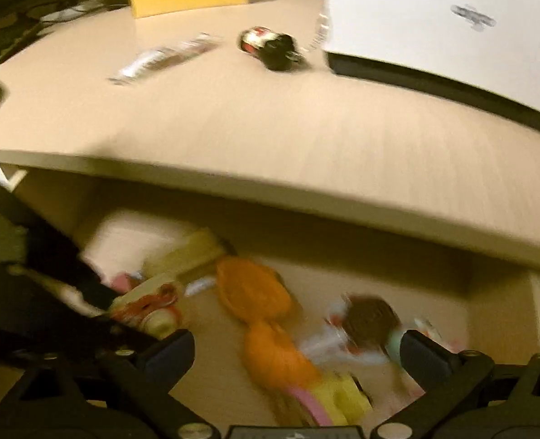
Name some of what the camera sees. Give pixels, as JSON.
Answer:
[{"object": "open drawer", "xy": [513, 305]}, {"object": "silvery wrapper", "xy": [163, 58]}, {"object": "yellow-and-pink toy", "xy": [341, 400]}, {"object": "large white box", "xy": [472, 28]}]

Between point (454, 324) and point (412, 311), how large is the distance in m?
0.035

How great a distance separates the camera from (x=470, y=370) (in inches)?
2.82

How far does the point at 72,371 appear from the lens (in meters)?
0.075

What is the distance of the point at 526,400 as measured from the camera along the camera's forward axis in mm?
51

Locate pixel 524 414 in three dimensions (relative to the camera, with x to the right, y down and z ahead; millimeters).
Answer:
(52, 38, 47)

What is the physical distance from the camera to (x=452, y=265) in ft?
0.824

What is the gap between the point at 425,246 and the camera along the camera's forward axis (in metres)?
0.267

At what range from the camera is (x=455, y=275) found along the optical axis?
0.245m

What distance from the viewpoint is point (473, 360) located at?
0.076 metres

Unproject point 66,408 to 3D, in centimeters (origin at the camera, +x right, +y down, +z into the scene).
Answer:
(-4.6, 3.9, 5.6)

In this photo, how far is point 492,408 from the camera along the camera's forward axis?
52mm
